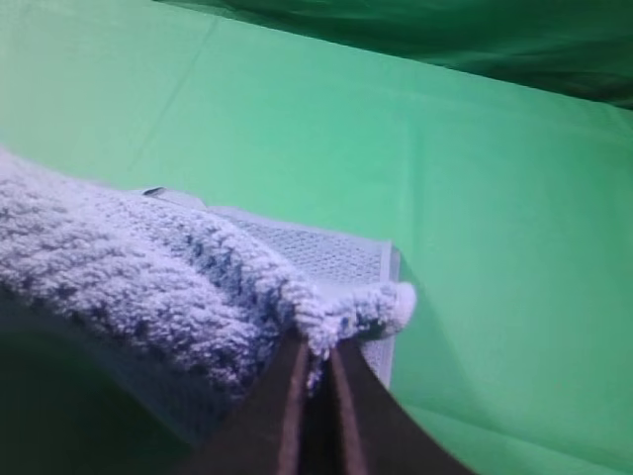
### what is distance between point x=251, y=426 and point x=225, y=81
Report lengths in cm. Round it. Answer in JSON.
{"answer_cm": 49}

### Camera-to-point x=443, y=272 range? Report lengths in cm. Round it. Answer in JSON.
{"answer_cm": 42}

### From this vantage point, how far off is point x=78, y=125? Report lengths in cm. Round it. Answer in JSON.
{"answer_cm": 49}

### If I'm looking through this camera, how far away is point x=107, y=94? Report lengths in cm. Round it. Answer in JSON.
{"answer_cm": 51}

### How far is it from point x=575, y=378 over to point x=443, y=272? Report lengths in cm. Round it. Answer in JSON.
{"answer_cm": 13}

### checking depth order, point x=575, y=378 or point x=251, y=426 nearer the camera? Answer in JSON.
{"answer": "point x=251, y=426"}

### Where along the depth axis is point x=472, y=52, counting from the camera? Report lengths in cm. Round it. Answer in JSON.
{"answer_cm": 55}

